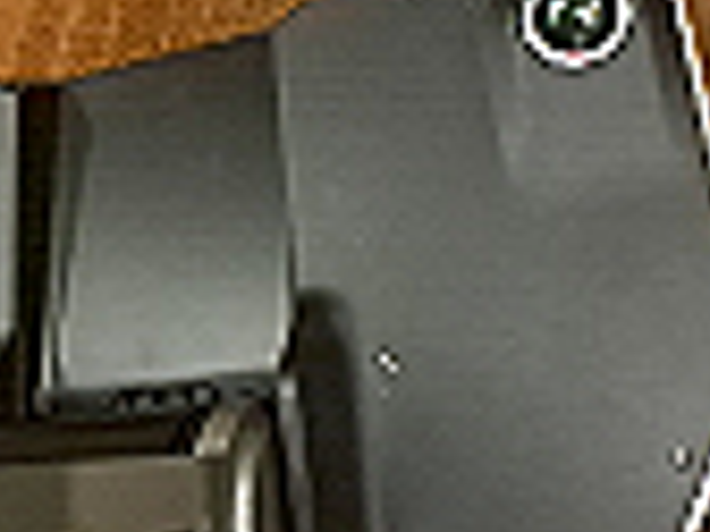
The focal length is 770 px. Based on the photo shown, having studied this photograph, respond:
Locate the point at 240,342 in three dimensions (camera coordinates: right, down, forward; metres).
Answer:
(-0.070, 0.046, 0.465)

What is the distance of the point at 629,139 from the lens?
15.59 inches

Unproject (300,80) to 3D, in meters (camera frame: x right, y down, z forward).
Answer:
(-0.033, -0.111, 0.448)

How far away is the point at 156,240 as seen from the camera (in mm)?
496

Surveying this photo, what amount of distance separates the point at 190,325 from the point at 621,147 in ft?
0.894

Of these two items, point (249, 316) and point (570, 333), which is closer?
point (570, 333)

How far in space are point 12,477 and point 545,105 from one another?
308mm

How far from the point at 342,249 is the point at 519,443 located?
0.138 m

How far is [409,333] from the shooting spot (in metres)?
0.408

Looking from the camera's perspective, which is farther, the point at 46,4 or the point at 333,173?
the point at 46,4

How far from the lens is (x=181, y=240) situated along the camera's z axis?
491mm

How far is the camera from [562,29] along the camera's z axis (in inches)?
15.93

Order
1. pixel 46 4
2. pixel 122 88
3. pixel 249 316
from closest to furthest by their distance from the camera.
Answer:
pixel 249 316 < pixel 122 88 < pixel 46 4

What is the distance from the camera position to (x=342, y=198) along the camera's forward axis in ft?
1.411

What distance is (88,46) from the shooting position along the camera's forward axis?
30.82 inches

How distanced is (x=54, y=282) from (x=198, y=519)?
24.8cm

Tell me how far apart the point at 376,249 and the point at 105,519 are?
0.202m

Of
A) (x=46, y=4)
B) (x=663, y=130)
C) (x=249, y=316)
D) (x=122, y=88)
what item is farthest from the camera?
(x=46, y=4)

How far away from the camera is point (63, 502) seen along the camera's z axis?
26.7cm

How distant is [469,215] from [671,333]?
0.116 metres

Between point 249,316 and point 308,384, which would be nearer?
point 308,384

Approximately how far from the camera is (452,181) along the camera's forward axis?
0.417 metres

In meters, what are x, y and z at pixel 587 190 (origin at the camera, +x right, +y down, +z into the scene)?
(0.120, -0.040, 0.399)
